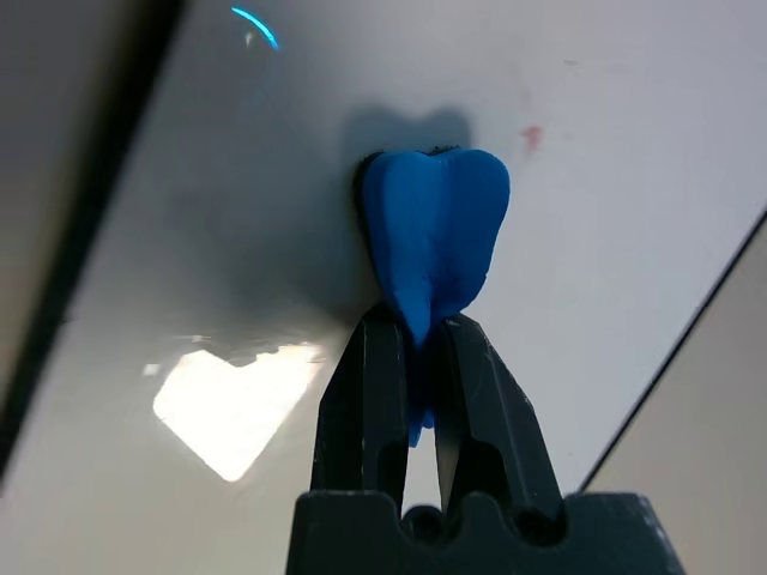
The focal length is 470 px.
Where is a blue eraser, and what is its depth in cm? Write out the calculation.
Pixel: (438, 216)
Edges: (431, 153), (442, 319)
Size in pixels = √((442 - 431)² + (319 - 153)²) = 166 px
Actual size ≈ 3.9 cm
Distance from the camera = focal length · actual size / size in pixels = 470 · 3.9 / 166 = 11.0 cm
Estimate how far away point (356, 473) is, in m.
0.075
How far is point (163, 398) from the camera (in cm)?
12.0
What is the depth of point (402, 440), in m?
0.082
